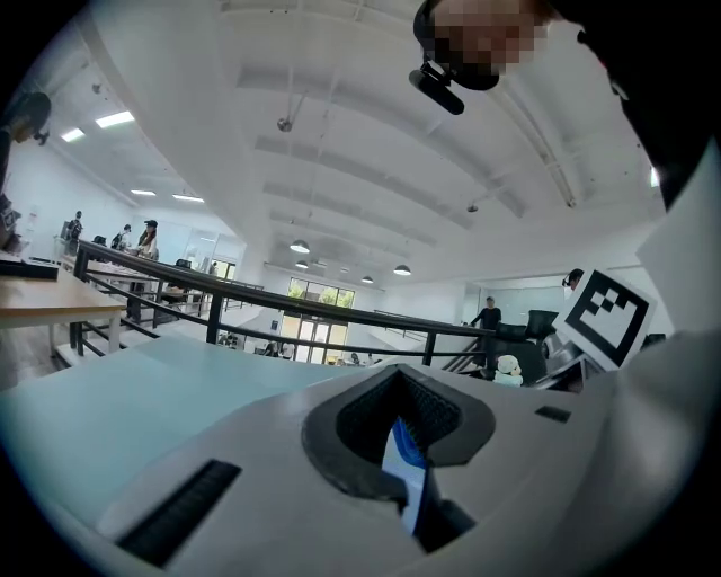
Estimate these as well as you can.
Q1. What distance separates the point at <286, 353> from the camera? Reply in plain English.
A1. The distance from the camera to the point at <286, 353> is 727.6cm.

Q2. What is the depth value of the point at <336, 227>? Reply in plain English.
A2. The point at <336, 227> has a depth from the camera of 568.7cm.

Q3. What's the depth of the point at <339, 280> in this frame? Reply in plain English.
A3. The camera is separated from the point at <339, 280> by 738.2cm.

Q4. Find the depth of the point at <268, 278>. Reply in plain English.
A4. Looking through the camera, the point at <268, 278> is about 664.9cm away.

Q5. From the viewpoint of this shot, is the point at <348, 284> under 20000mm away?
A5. Yes

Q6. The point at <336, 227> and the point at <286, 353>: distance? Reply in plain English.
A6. The actual distance between the point at <336, 227> and the point at <286, 353> is close to 611.4cm.

